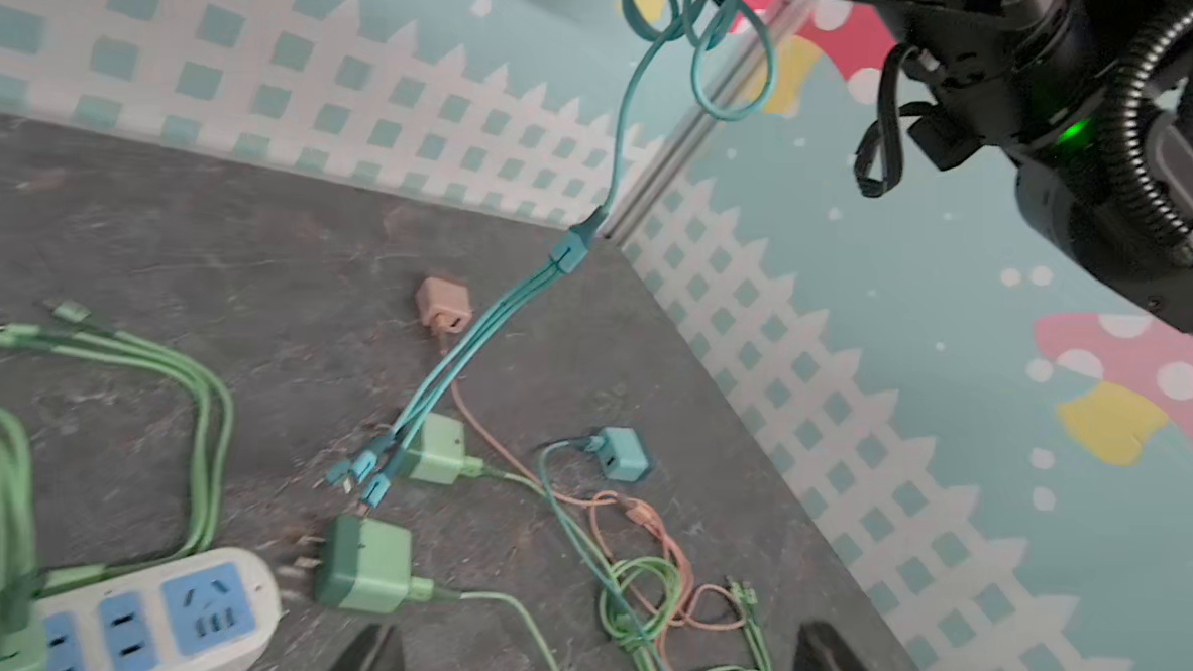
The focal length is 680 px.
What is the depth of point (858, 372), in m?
0.81
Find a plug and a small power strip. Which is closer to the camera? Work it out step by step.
Plug: at (361, 579), depth ≈ 36.6 cm
Small power strip: at (159, 634), depth ≈ 29.1 cm
Depths: 29.1 < 36.6
Closer to the camera: small power strip
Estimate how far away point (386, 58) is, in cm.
65.3
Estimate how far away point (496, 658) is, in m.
0.41
